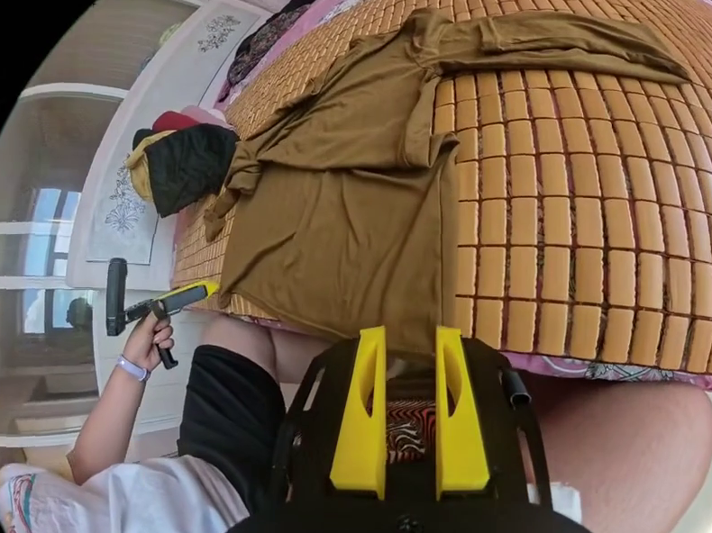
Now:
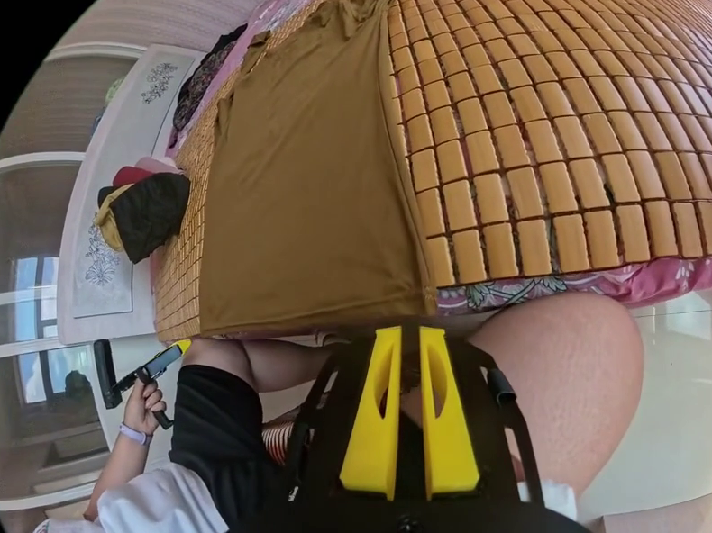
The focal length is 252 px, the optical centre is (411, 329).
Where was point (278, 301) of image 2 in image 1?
[350, 310]
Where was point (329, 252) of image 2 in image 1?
[441, 275]
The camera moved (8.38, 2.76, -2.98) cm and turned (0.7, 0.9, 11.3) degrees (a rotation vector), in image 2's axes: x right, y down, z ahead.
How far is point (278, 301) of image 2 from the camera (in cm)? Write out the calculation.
Match in image 1: (350, 310)
Lens distortion: too large to triangulate
Depth ~ 25.1 cm
